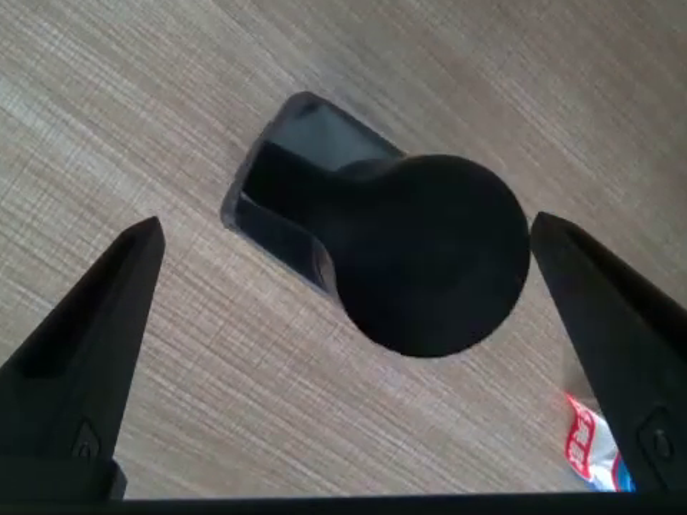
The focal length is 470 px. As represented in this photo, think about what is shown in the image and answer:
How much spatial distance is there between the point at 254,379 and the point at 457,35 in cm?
17.8

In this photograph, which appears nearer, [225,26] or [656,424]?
[656,424]

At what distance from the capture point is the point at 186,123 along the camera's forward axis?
18.6cm

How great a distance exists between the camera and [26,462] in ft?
0.19

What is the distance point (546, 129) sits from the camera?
22.6 centimetres

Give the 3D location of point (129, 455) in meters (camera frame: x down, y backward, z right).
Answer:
(0.089, -0.203, -0.096)

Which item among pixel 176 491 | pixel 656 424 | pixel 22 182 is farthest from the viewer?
pixel 176 491

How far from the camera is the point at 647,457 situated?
8.6 cm

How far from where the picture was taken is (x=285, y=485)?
0.738 ft

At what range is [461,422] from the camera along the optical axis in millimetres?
243

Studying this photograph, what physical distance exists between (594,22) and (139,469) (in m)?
0.29

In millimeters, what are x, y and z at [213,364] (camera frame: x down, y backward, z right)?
(48, -205, -58)

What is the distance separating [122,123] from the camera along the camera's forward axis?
180 mm

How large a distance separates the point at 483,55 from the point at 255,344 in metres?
0.17

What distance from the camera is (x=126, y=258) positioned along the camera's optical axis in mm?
101

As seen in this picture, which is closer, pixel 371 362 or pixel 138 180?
pixel 138 180
